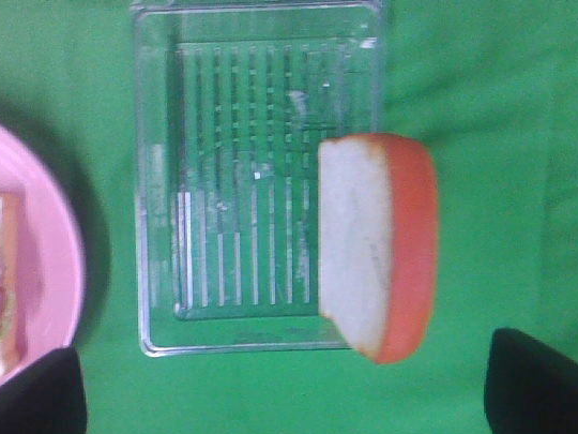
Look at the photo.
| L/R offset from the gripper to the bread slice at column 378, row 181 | 4.5 centimetres to the right |
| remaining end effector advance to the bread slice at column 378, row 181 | 11.1 centimetres |
